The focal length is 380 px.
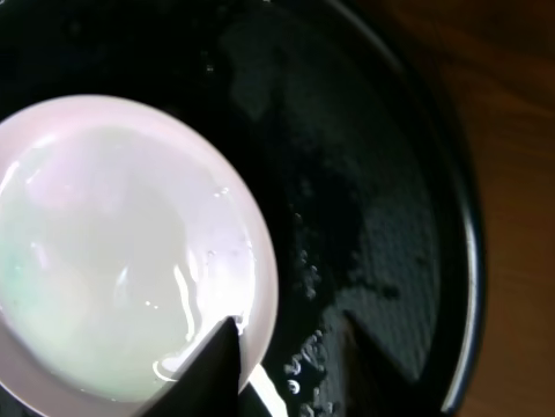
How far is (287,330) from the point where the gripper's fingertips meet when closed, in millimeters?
119

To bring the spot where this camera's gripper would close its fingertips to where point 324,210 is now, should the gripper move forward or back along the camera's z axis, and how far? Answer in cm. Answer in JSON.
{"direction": "forward", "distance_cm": 10.1}

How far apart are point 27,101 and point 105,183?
63mm

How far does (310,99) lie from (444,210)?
8.7 centimetres

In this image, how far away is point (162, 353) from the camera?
0.219 meters

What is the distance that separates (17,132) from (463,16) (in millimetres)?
238

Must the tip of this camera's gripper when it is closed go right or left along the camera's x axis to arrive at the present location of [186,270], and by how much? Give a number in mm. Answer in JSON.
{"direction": "left", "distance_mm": 50}

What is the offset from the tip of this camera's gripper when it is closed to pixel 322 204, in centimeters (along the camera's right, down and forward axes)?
(2.3, -3.7, 10.0)

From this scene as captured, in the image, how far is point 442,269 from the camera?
19.1 cm

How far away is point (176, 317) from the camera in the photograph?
0.214 metres

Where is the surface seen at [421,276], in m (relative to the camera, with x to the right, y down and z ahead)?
(0.074, 0.035, 0.193)

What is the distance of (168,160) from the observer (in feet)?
0.654

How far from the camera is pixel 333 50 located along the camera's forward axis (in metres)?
0.182

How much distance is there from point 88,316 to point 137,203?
0.257 ft

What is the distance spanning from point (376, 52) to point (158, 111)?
0.112 metres

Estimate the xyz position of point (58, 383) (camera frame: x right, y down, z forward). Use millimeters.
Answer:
(-136, 109, 232)

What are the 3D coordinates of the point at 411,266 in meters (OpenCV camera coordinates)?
(0.069, 0.030, 0.193)

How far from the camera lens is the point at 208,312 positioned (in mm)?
211

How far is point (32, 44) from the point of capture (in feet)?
0.663

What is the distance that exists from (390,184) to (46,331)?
219mm

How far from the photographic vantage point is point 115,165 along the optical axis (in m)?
0.205

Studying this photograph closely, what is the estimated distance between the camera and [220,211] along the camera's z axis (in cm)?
20.0
